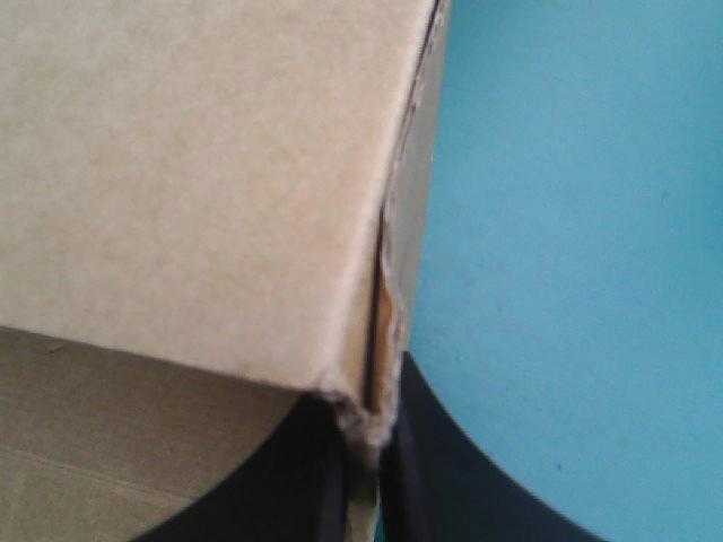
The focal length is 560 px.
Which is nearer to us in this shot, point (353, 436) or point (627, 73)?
point (353, 436)
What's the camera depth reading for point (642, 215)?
0.325 m
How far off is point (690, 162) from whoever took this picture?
0.331 m
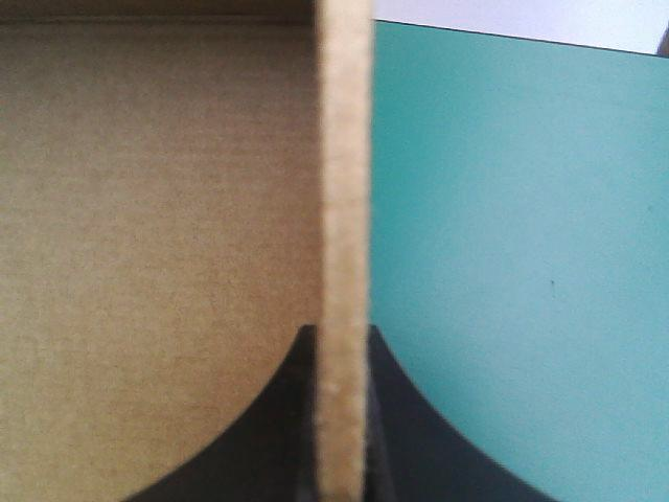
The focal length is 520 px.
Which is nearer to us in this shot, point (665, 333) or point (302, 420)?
point (302, 420)
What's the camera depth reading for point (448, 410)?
0.350 m
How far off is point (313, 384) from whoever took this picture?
0.091 m
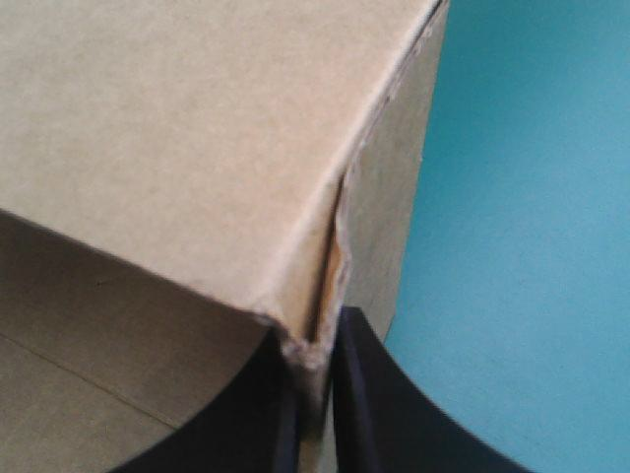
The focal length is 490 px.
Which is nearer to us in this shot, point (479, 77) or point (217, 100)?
point (217, 100)
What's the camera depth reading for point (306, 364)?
0.085 m
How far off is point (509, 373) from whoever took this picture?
0.238 m
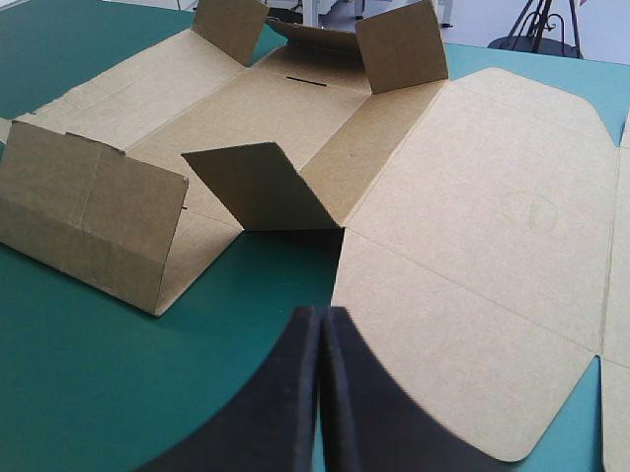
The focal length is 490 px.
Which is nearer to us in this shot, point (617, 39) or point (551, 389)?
point (551, 389)
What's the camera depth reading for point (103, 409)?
0.296 m
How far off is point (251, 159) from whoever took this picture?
0.321 m
